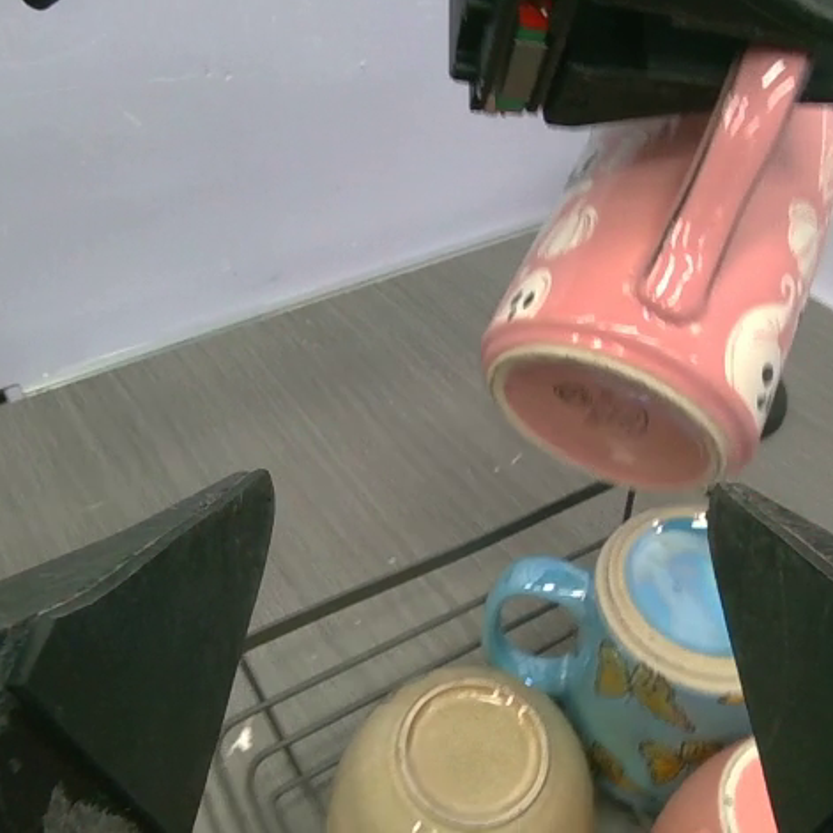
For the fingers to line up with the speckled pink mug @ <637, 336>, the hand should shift 35mm to the right.
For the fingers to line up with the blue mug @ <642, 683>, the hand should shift 55mm to the right.
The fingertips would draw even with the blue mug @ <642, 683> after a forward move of 18mm.
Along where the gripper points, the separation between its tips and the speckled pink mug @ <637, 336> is 46mm.
